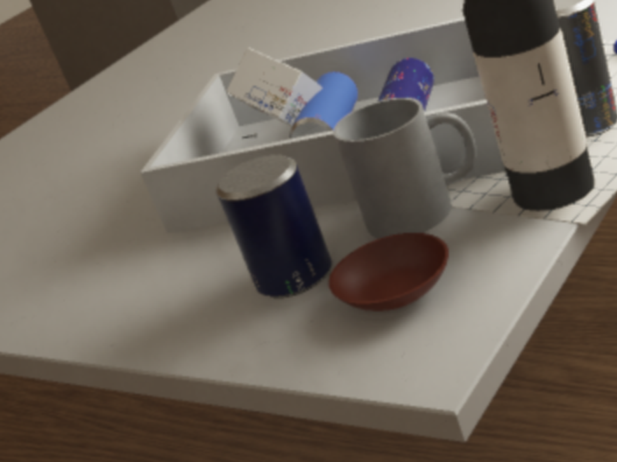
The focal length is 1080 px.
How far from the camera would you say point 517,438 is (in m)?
1.76

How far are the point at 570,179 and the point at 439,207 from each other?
0.12 metres

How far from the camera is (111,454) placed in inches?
83.22

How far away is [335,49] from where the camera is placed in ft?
4.20

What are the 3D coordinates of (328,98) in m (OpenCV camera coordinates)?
(0.023, -0.149, 1.208)

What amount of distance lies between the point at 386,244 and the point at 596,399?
0.97m

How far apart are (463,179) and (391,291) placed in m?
0.19

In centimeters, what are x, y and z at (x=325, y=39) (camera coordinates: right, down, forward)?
(2.5, -28.3, 158.2)

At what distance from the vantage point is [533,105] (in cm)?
89.3

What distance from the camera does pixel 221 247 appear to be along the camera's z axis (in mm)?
1093

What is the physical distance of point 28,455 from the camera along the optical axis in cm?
220.4

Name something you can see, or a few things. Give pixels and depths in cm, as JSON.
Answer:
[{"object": "mug", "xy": [398, 165], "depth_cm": 94.9}, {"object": "can", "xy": [326, 105], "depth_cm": 119.3}, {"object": "bowl", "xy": [390, 272], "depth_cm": 93.4}]

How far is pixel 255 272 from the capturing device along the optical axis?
959 mm

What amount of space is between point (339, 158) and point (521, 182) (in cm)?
20.3

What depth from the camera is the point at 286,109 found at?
3.868 feet
